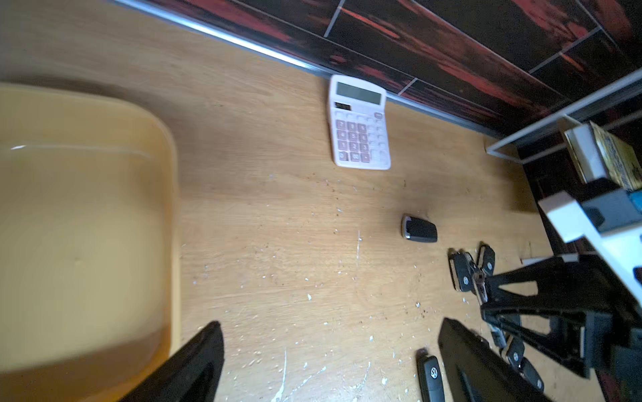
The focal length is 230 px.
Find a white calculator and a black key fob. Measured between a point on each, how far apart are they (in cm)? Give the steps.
White calculator: at (357, 98), depth ≈ 41.1 cm
Black key fob: at (418, 229), depth ≈ 40.5 cm
Gap in the image plane ≈ 24.8 cm
Depth gap = 41.1 − 40.5 = 0.6 cm
Distance = √(gap in the image plane² + depth gap²) = √(24.8² + 0.6²) = 24.8 cm
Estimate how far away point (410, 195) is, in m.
0.445
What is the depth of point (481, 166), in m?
0.613
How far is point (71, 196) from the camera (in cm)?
21.7
